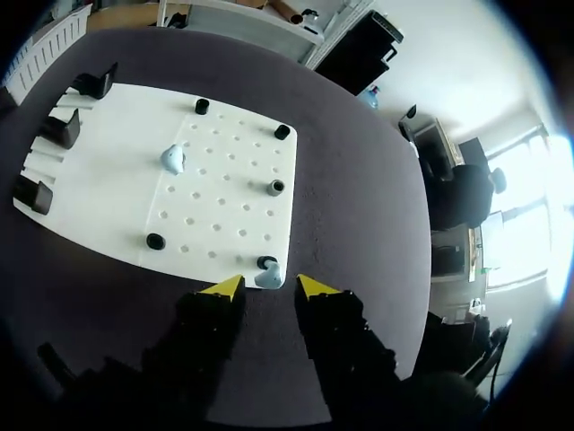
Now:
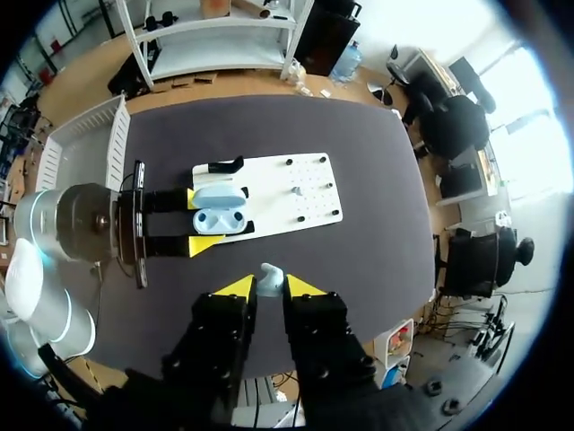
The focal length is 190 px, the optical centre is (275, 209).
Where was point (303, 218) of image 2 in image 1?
[163, 243]
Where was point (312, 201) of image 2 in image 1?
[212, 209]
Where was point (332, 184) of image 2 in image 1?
[283, 187]
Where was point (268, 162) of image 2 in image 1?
[161, 98]
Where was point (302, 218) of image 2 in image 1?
[161, 242]
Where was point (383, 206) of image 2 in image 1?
[378, 276]
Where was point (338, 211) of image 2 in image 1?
[276, 261]
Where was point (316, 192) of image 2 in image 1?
[231, 191]
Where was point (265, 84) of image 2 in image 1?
hidden
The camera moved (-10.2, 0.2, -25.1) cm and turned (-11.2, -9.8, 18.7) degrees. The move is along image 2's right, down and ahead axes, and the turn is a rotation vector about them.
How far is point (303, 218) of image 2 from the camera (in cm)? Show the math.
Same point in image 1: (163, 243)
Lens distortion: too large to triangulate
Estimated depth ≈ 36.8 cm
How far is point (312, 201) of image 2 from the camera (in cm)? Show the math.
Same point in image 1: (212, 209)
Lens distortion: small
Without the rotation = (212, 209) rotated by (11.2, 9.8, -18.7) degrees = (243, 187)
Parallax in x = 243 − 312 = -69 px
Pixels from centre = 243 − 275 = -32 px
Depth = (focal length × move right − pixels from centre × move ahead) ÷ parallax = (190 × (-10.2) − (-32) × (-25.1)) ÷ (-69) = (-1938 − 803.2) ÷ (-69) = -2741.2 ÷ (-69) = 39.7 cm
